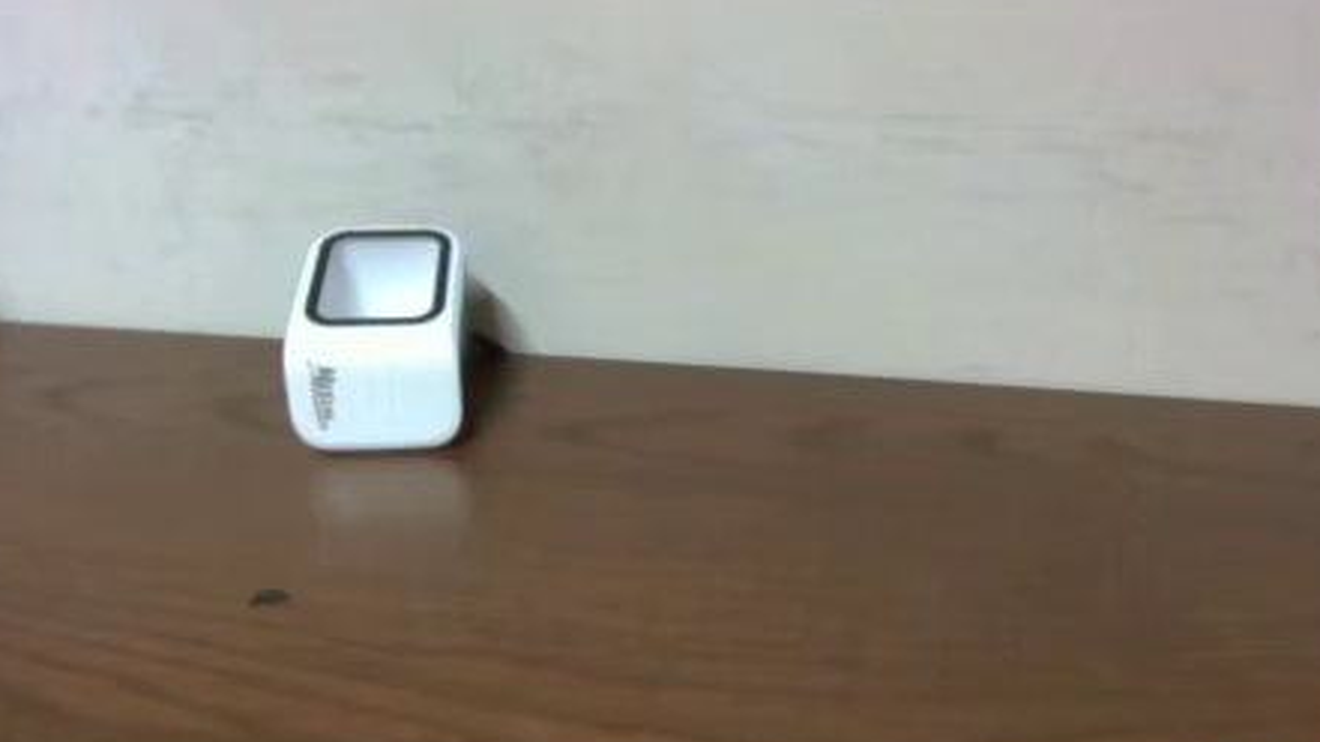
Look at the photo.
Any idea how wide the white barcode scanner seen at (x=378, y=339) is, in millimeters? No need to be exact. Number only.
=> 87
